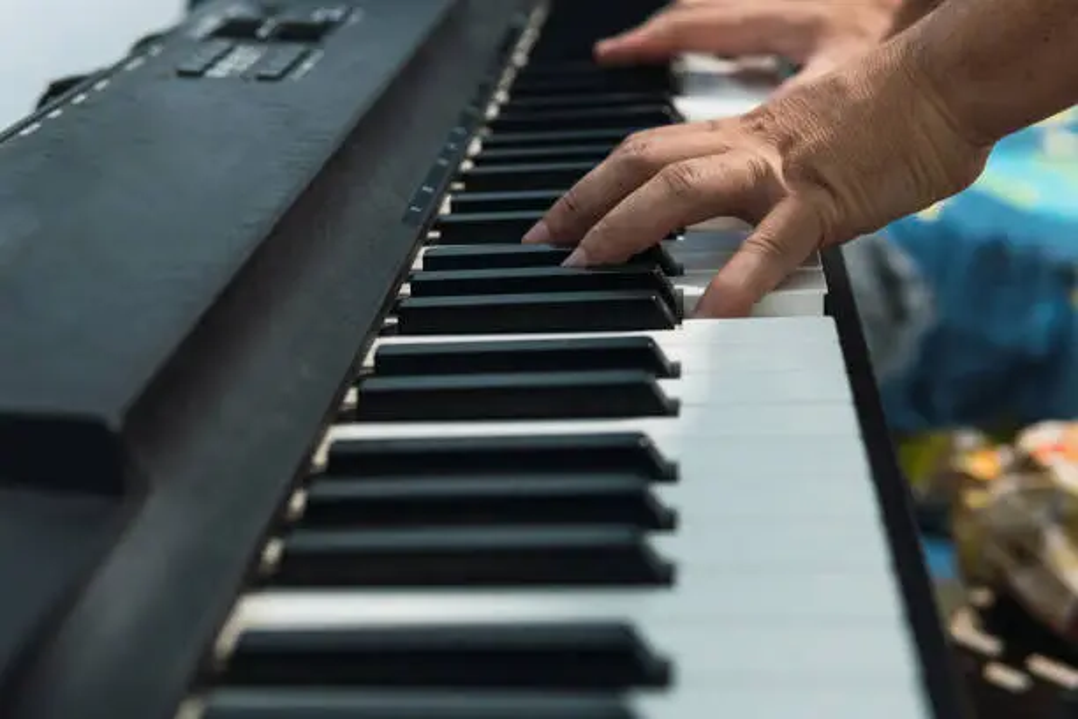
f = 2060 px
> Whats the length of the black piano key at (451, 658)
9.1 centimetres.
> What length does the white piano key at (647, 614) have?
14.1 centimetres.
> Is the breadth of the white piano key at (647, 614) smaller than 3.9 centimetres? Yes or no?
Yes.
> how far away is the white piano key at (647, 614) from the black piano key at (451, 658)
4.3 centimetres.
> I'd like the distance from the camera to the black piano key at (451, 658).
43.4 centimetres.
